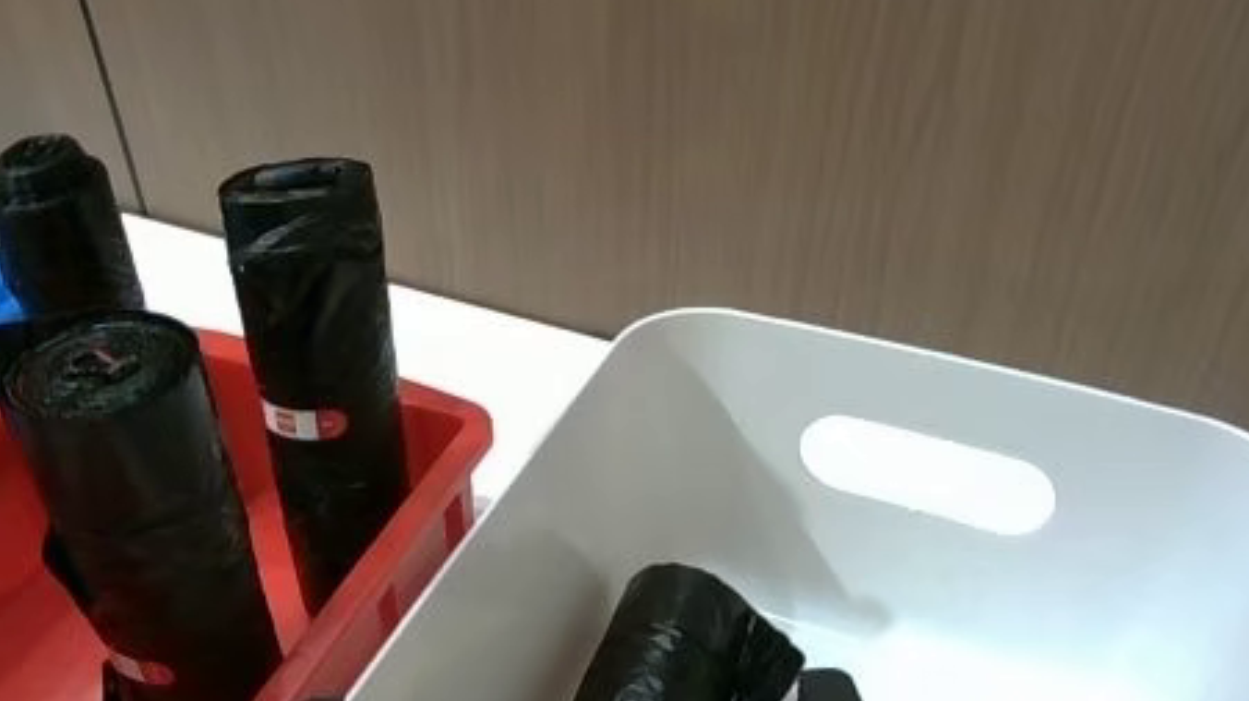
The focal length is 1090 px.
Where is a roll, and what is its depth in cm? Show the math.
Location: (297, 217)
Edge pixels: (262, 392), (393, 370)
Apparent size = √((393 − 262)² + (392 − 370)²) = 133 px
True size ≈ 4.2 cm
Distance from the camera = focal length × true size / apparent size = 1090 × 4.2 / 133 = 34.4 cm
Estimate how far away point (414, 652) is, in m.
0.26
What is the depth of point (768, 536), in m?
0.39
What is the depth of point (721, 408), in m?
0.36
